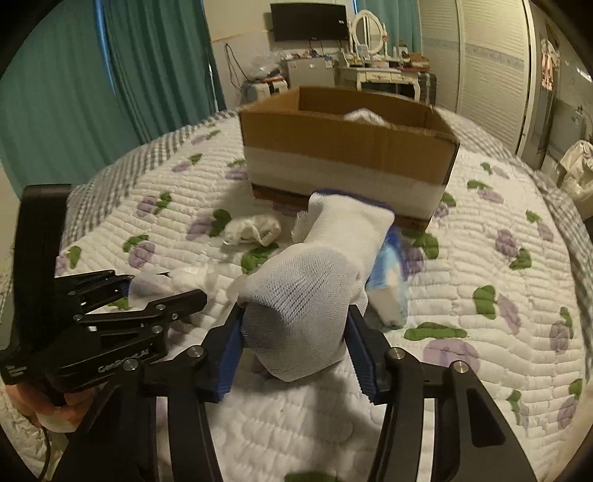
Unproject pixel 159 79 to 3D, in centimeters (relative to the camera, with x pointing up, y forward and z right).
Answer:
(151.0, 133.1, -121.5)

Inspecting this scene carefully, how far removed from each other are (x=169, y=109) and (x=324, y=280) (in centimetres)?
229.1

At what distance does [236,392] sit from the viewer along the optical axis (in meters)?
0.114

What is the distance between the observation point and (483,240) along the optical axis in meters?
0.196

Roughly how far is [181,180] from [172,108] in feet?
6.465

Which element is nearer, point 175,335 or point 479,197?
point 175,335

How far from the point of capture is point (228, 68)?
1.492 m

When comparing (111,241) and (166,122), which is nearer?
(111,241)

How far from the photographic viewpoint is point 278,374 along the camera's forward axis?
4.27 inches

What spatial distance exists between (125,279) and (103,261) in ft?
0.507

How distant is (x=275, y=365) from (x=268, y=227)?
0.136 meters

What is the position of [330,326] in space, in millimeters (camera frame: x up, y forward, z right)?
(-37, 103, 16)

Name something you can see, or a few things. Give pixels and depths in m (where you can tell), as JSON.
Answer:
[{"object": "blue-white tissue pack", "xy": [389, 281], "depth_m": 0.135}, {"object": "open cardboard box", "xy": [344, 148], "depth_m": 0.184}, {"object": "blue cuff", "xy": [354, 196]}]

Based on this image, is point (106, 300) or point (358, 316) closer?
point (358, 316)

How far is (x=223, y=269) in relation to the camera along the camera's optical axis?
21.9 centimetres

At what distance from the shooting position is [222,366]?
73 mm

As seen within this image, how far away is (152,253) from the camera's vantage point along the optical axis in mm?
254

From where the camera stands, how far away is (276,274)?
10.4 cm
